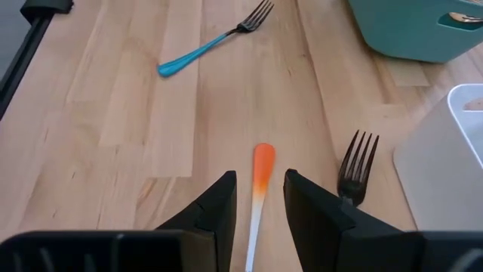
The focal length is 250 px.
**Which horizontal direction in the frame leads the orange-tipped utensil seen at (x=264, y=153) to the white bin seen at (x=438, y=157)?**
Right.

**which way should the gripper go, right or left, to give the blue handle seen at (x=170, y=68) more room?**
Right.

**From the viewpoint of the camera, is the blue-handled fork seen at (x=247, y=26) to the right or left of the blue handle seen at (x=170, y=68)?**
Right.

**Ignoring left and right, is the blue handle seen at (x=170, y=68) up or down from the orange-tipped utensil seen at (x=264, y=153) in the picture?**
Up.

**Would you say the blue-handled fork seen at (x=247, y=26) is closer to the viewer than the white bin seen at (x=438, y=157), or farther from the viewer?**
Farther.

